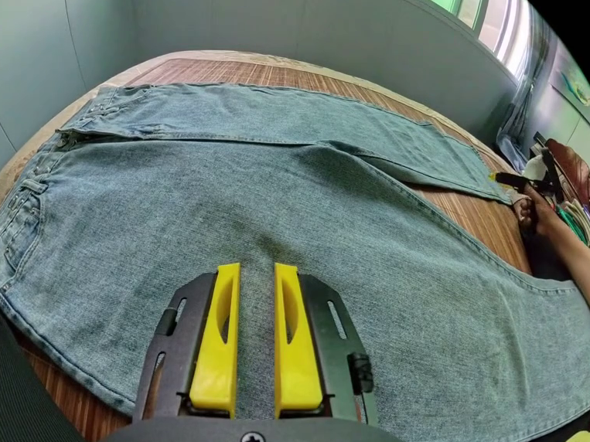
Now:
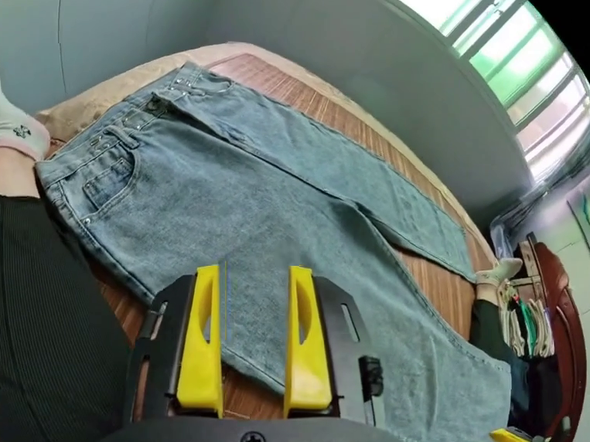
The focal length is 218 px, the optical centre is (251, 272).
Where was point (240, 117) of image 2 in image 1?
[162, 113]
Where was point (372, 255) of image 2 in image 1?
[382, 203]
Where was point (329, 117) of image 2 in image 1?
[275, 79]
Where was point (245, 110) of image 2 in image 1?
[168, 105]
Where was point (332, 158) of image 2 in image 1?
[288, 112]
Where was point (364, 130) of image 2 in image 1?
[323, 80]
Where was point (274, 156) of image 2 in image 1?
[203, 131]
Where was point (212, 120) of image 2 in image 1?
[122, 127]
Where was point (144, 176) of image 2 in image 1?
[50, 217]
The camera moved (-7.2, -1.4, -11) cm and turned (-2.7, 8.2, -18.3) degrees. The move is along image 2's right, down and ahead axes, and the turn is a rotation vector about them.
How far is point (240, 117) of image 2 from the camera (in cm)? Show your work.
Same point in image 1: (162, 113)
Lens distortion: too large to triangulate
Estimated depth ≈ 37.0 cm
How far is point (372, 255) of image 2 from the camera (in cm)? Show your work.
Same point in image 1: (382, 203)
Lens distortion: too large to triangulate
Estimated depth ≈ 34.7 cm
